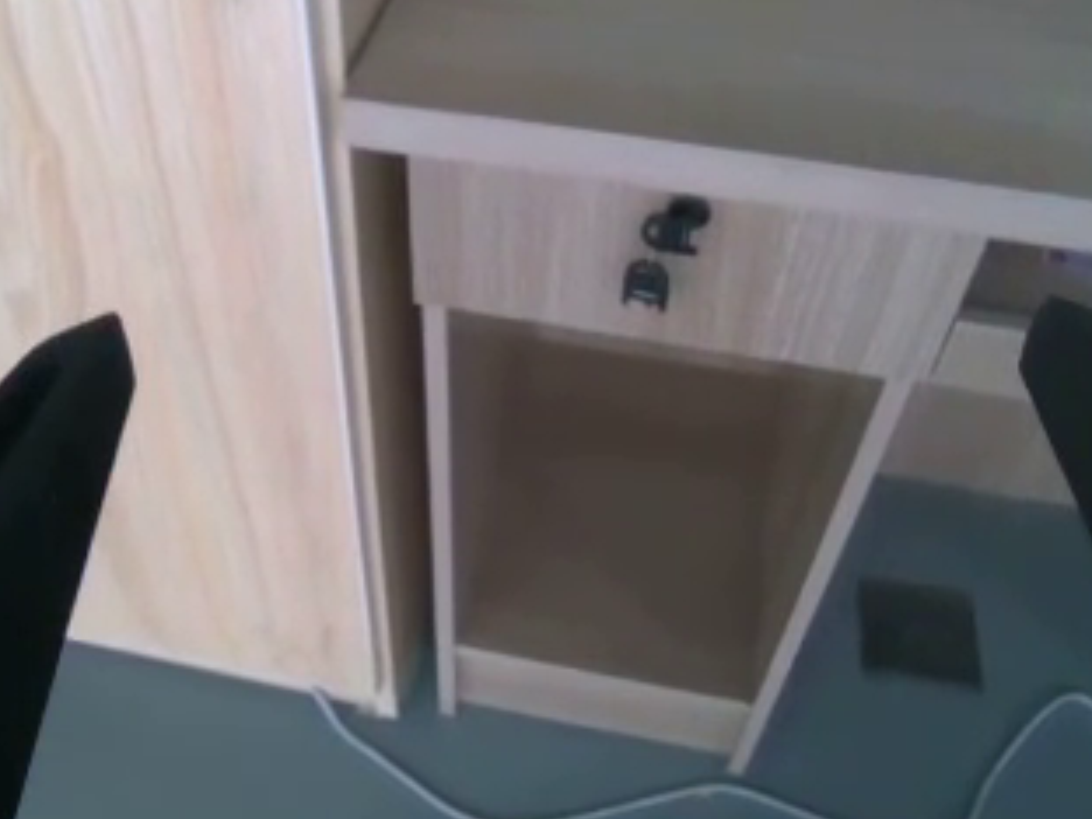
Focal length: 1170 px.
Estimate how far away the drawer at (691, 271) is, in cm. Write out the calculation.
Real span: about 28.2 cm
Edge pixels: (415, 232), (955, 309)
Apparent span = sqrt((955 - 415)^2 + (309 - 232)^2) = 545 px
Depth = focal length * real span / apparent span = 1170 * 28.2 / 545 = 60.5 cm
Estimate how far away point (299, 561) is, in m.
0.861
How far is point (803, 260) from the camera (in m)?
0.587
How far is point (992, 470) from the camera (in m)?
1.207
